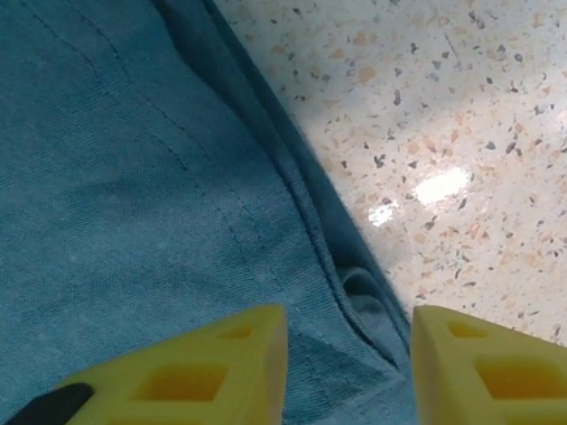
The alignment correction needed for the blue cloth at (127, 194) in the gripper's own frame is 52 mm to the left and 8 mm up.
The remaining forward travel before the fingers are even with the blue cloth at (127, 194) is 33 mm.
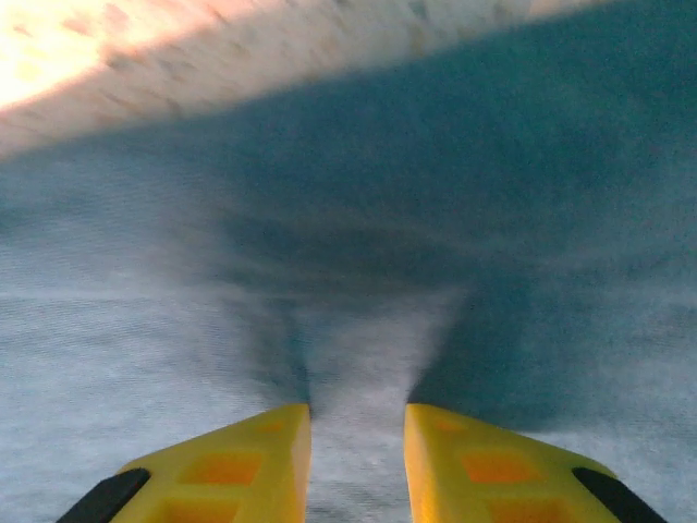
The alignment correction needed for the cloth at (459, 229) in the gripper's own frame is 18 mm to the right and 45 mm up.
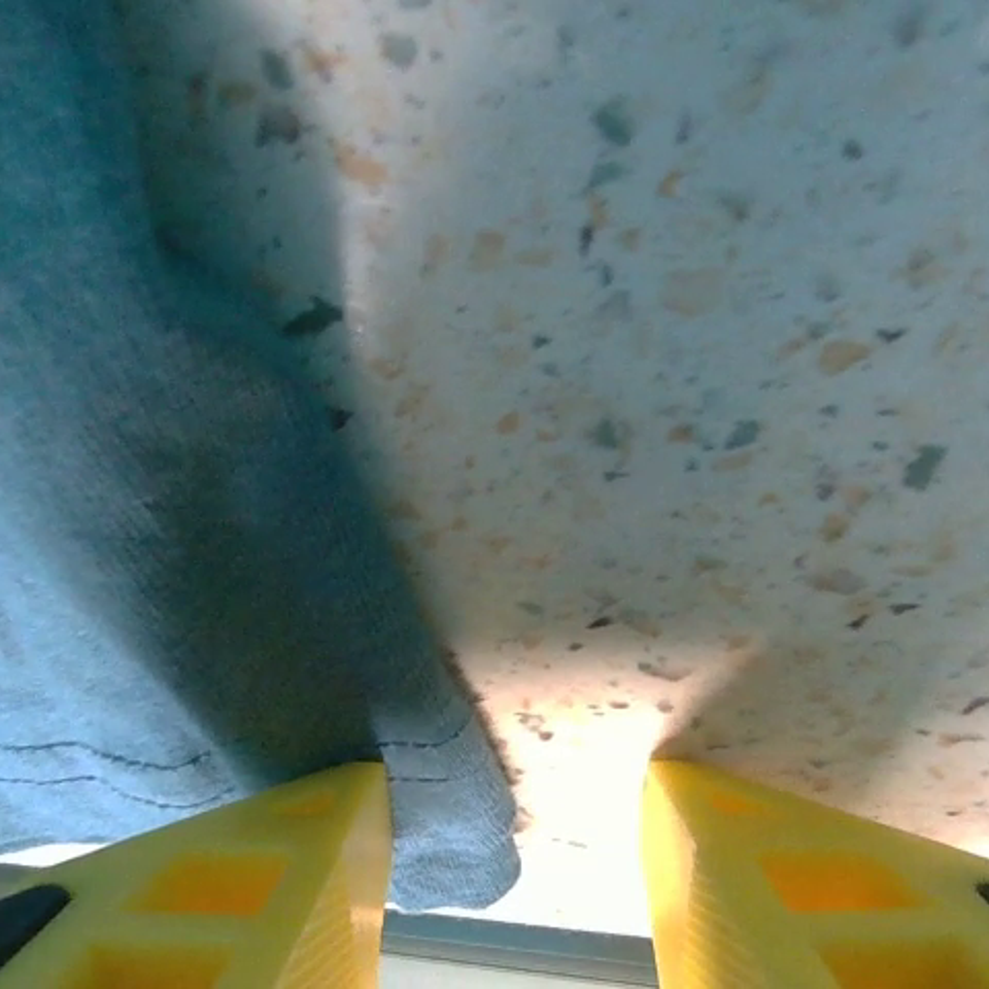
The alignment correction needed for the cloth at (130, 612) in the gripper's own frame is 36 mm to the left and 30 mm up.
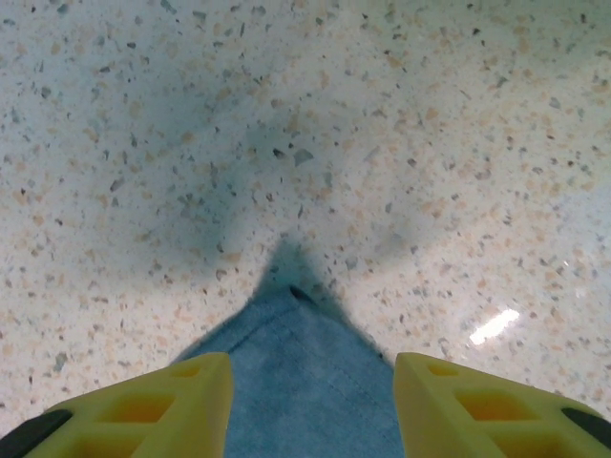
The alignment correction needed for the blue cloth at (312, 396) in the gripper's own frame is 0 mm to the right and 32 mm down.
